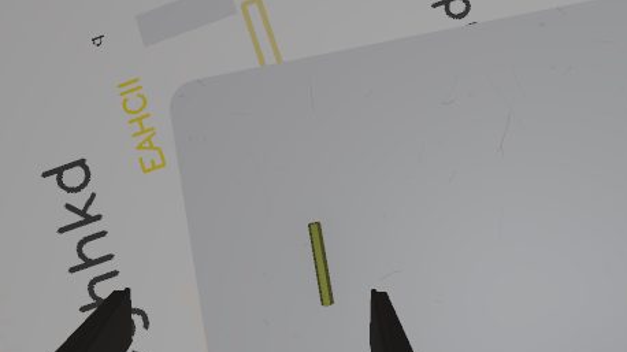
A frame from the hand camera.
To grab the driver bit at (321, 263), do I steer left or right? I'm going with right.
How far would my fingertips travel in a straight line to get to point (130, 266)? 11.9cm, roughly.
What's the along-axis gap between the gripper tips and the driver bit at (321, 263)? That'd be 8.1cm.
